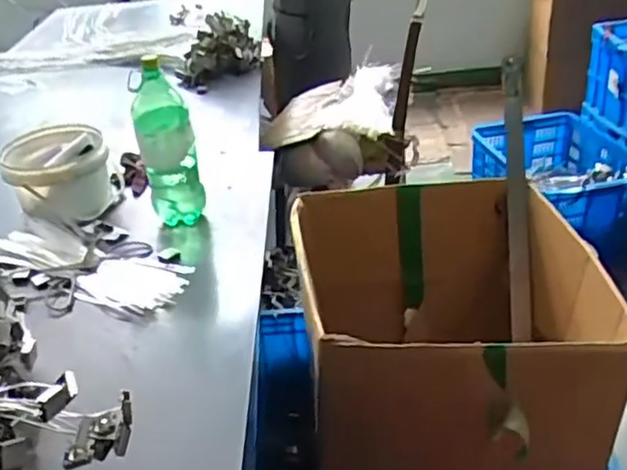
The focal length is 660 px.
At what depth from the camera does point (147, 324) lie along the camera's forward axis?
3.407 ft

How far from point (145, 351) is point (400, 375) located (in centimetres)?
38.1

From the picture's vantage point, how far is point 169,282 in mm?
1107

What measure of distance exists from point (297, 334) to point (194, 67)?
39.55 inches

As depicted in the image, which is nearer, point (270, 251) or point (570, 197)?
point (270, 251)

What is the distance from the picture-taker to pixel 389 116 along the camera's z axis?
208.9 centimetres

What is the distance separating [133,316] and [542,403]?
2.145ft

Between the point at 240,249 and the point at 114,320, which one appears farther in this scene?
the point at 240,249

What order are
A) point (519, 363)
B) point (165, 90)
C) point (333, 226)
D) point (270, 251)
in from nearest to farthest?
point (519, 363) → point (165, 90) → point (333, 226) → point (270, 251)

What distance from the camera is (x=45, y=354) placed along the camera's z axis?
99.4 centimetres

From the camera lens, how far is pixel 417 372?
96.6 cm

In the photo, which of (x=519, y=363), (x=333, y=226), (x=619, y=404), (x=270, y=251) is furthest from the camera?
(x=270, y=251)

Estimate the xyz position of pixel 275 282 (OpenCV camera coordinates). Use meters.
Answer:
(-0.101, 0.125, 1.730)

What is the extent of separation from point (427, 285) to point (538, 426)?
432mm

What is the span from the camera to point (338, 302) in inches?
54.56

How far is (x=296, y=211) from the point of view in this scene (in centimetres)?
129.8

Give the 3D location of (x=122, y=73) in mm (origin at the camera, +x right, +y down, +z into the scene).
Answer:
(-689, -581, 2363)

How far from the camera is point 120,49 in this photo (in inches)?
99.16

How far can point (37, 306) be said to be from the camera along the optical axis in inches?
43.20

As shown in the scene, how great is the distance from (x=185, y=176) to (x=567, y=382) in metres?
0.76

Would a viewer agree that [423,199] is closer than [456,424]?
No

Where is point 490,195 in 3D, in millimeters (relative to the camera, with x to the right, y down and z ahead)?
(361, -80, 1354)

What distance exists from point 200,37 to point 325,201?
3.861 ft
